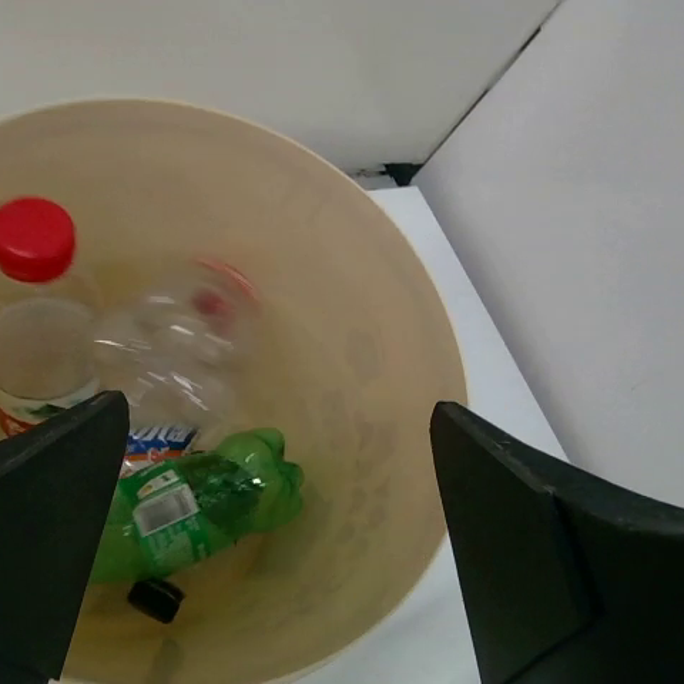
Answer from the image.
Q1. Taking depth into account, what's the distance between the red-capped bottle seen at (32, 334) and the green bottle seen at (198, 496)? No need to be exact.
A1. They're about 12 cm apart.

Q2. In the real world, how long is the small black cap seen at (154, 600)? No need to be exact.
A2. 3 cm or so.

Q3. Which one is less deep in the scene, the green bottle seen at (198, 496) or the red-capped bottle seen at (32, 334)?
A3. Should be the red-capped bottle.

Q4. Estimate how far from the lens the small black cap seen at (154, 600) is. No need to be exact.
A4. 29 cm.

